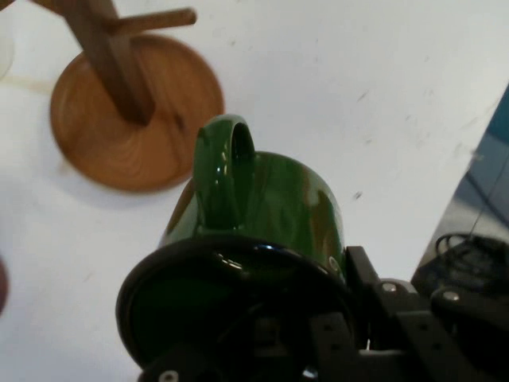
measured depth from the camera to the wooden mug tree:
395 mm
